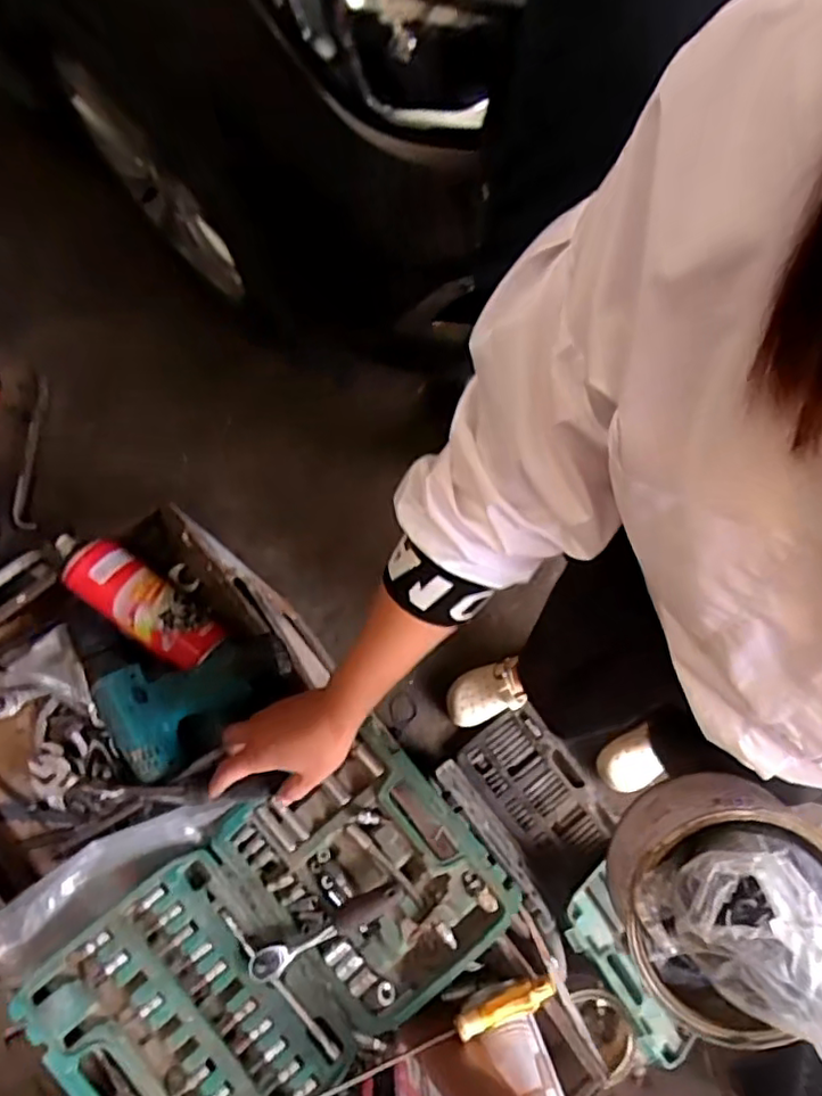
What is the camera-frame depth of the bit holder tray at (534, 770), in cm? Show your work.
Opposite edges: (492, 720), (599, 850)
Physical span across the view ≈ 34.0 cm
Span in the image = √((599 − 492)² + (850 − 720)²) = 168 px
Focal length ≈ 690 px
Distance from the camera = focal length × physical span ÷ span in the image = 690 × 34.0 ÷ 168 = 139.6 cm
